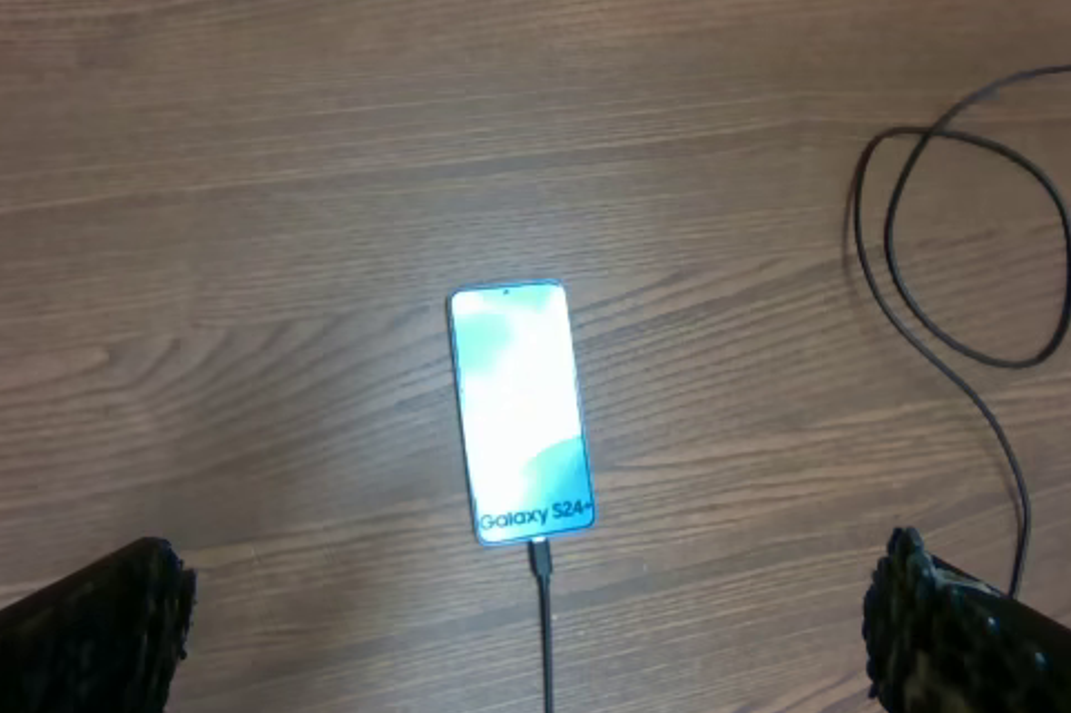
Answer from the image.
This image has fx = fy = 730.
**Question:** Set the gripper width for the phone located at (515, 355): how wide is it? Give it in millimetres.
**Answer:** roughly 74 mm

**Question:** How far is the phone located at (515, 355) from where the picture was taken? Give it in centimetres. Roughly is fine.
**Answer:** The phone located at (515, 355) sits about 46 cm away.

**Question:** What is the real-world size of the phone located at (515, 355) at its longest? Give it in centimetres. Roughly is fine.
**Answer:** It's 16 cm long.

